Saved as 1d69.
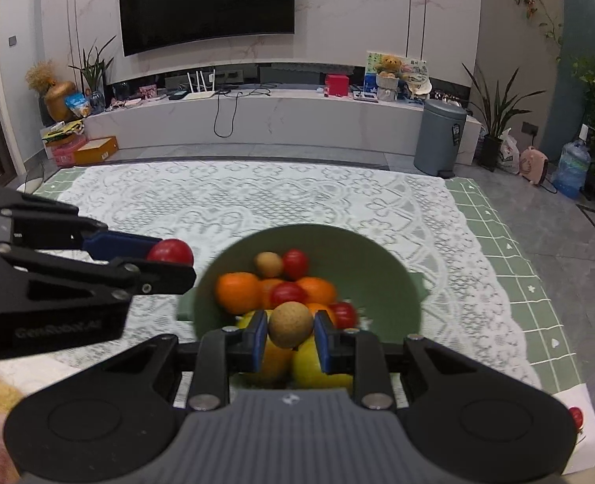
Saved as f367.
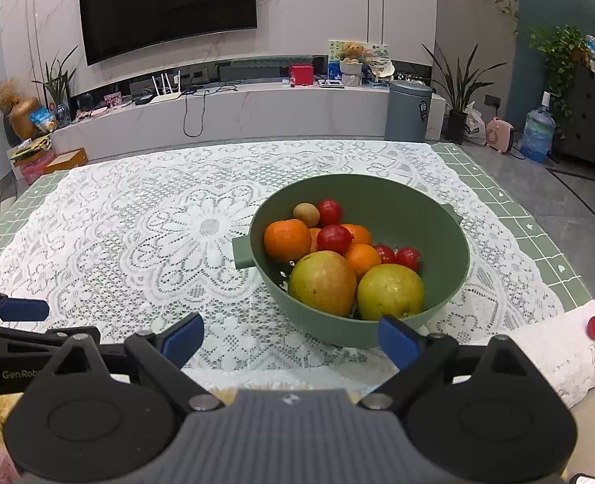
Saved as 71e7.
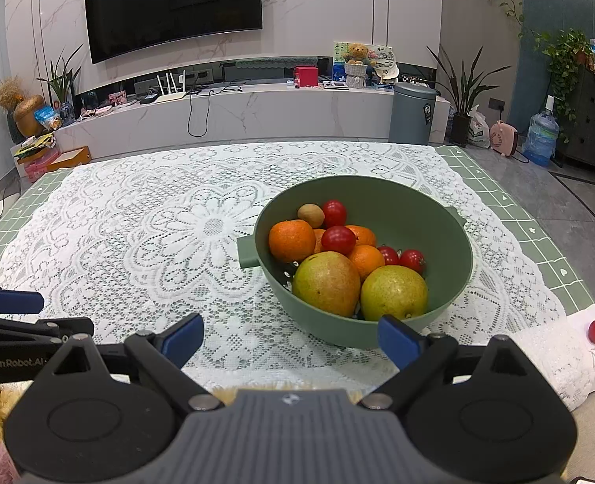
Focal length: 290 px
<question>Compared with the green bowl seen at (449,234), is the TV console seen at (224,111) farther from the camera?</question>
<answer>Yes</answer>
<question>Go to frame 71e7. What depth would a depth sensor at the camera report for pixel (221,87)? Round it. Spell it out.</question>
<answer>One hundred sixty-seven centimetres</answer>
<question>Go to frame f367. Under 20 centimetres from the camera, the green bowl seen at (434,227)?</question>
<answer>No</answer>
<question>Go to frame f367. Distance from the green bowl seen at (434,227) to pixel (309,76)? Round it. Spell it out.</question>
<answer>One hundred sixty-eight centimetres</answer>
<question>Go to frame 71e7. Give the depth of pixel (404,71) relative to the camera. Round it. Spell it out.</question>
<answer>One hundred sixty-nine centimetres</answer>
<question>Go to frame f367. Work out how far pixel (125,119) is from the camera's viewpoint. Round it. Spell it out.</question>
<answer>One hundred fifty-six centimetres</answer>
